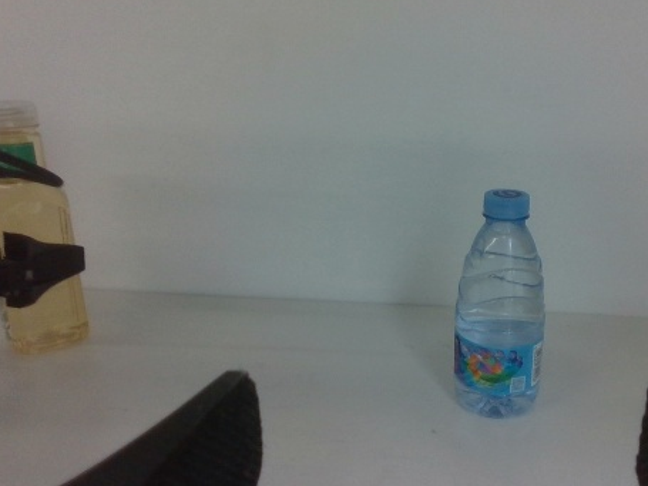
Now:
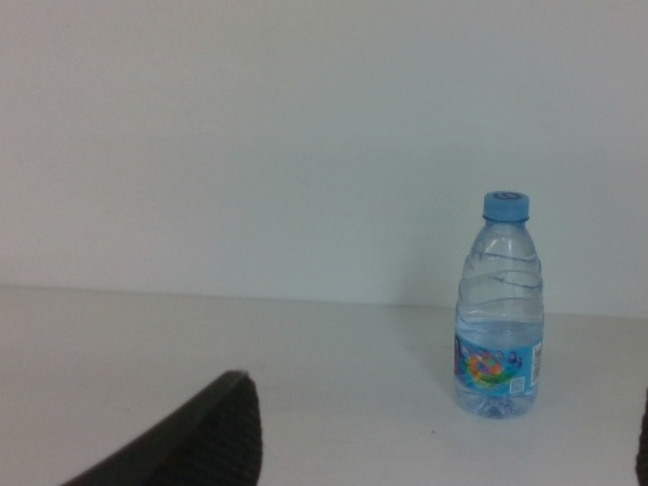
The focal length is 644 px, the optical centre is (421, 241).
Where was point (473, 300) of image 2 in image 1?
[473, 298]
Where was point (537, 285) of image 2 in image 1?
[538, 284]
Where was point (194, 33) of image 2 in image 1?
[193, 30]
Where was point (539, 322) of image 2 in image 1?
[539, 321]
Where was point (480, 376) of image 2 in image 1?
[481, 376]
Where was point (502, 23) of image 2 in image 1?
[502, 20]
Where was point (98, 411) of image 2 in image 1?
[96, 409]
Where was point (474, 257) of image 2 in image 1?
[475, 255]
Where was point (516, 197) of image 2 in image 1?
[516, 195]
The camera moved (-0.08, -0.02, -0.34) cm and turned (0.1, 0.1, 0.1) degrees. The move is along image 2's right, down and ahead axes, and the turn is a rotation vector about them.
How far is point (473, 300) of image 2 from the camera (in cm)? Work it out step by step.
Same point in image 1: (473, 298)
Lens distortion: small
Without the rotation = (473, 298) rotated by (-0.1, -0.1, -0.1) degrees = (472, 299)
Disparity in x = 472 − 473 = -1 px, too small to triangulate
Depth ≈ 46.4 cm
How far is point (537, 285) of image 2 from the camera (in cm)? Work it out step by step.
Same point in image 1: (538, 284)
Lens distortion: small
Without the rotation = (538, 284) rotated by (-0.1, -0.1, -0.1) degrees = (537, 285)
Disparity in x = 537 − 537 = 0 px, too small to triangulate
Depth ≈ 46.7 cm
